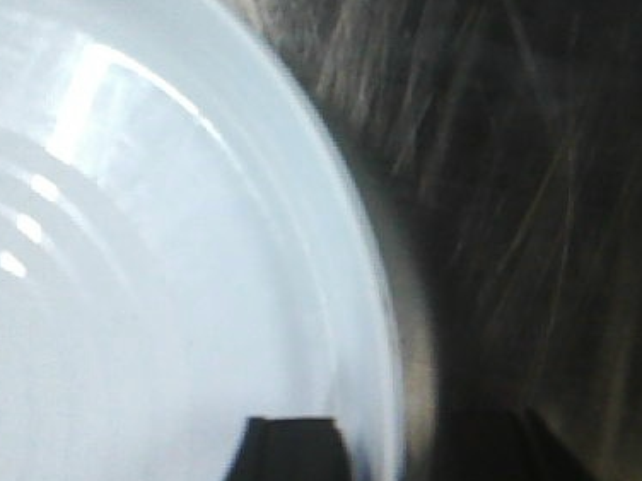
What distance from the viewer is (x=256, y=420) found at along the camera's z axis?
0.367ft

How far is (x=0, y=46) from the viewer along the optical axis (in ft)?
0.56

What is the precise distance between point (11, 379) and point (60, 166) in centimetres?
4.1

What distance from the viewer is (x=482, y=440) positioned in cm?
9.5

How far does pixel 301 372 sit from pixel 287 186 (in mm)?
34

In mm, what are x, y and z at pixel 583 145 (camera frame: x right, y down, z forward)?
(45, -16, 143)

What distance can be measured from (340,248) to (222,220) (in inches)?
0.94

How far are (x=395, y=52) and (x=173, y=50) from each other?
42 millimetres

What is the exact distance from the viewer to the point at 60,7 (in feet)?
0.55

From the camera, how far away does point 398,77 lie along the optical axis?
0.499 ft

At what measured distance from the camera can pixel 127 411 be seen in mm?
159

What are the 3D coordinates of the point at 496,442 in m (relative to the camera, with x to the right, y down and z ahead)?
(0.020, 0.023, 0.095)

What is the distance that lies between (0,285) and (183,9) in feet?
0.21

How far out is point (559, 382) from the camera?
0.449ft

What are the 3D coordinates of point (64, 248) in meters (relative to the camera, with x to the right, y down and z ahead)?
(-0.048, 0.001, 0.163)

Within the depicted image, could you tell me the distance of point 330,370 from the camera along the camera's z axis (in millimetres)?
150

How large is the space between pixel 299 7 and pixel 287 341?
62 millimetres

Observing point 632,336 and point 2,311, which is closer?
point 632,336

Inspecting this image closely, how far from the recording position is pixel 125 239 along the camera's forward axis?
6.37 inches
